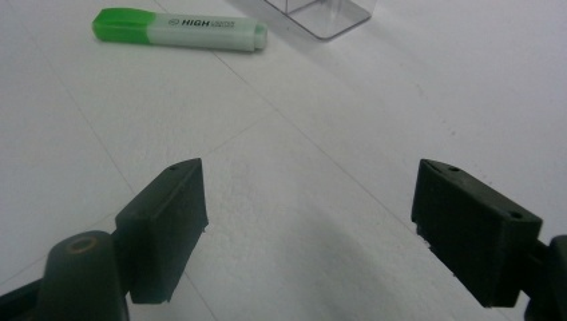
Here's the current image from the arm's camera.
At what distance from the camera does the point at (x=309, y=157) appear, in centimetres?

Somewhere near 16.5 cm.

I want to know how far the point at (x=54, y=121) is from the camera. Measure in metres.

Around 0.170 m.

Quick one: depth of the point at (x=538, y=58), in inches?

Close to 8.7 in.

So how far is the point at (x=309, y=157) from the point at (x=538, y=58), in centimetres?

Somewhere around 20.4 cm.

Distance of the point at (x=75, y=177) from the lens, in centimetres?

Looks like 15.2 cm.

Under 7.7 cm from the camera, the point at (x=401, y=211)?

No.

